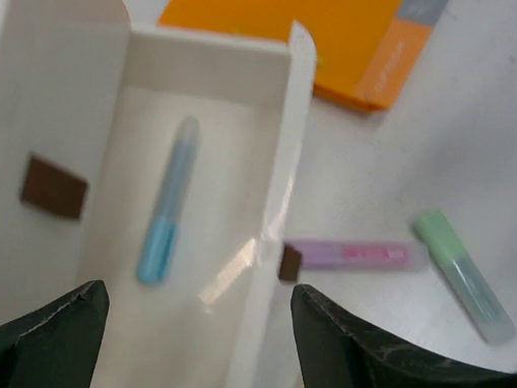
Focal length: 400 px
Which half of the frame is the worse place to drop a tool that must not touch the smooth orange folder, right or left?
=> Right.
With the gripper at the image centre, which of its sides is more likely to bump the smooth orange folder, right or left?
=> Right.
